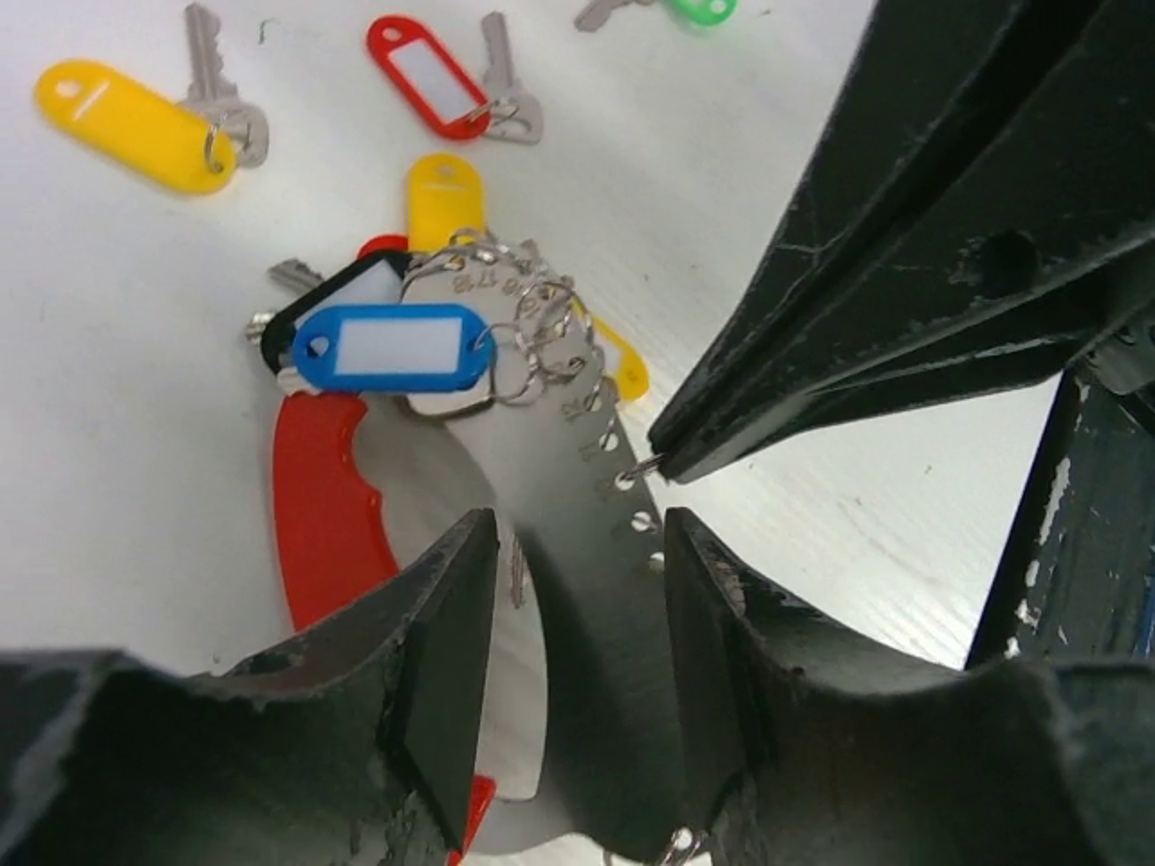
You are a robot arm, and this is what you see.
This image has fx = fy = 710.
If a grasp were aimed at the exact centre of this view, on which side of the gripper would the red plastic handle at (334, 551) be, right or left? Left
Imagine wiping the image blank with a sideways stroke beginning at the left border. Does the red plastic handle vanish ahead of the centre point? Yes
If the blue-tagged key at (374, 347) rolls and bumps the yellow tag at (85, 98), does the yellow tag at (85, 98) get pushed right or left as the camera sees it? Left
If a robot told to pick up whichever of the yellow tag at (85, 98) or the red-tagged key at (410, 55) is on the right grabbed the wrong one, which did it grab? The yellow tag
